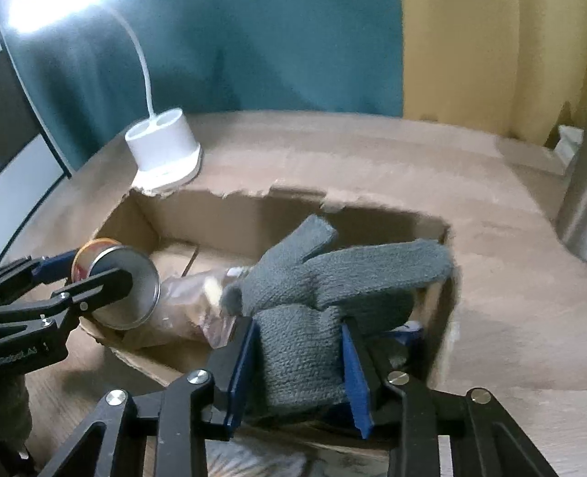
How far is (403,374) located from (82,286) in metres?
0.155

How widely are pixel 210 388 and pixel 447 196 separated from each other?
265 millimetres

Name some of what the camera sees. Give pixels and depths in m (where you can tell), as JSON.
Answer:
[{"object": "gray knit glove", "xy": [328, 281], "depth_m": 0.111}, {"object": "clear plastic bag", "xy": [195, 301]}]

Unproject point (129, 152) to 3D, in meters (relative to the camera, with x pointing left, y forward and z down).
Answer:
(0.311, 0.452, -0.165)

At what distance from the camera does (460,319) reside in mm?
167

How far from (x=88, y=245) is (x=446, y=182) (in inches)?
12.92

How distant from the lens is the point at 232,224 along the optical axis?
8.12 inches

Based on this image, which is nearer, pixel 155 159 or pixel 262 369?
pixel 262 369

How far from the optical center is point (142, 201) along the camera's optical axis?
0.729ft

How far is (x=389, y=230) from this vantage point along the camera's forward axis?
158 mm

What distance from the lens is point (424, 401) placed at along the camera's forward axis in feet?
0.199

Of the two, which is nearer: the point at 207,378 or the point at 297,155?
the point at 207,378

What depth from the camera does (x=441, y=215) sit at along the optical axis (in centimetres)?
23.3

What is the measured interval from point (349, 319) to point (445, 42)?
348 millimetres

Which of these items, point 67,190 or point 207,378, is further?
point 67,190

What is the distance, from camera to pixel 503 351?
0.142 m

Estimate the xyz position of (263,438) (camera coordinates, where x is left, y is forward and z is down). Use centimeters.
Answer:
(1.6, 11.8, 10.3)

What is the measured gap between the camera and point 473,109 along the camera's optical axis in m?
0.302
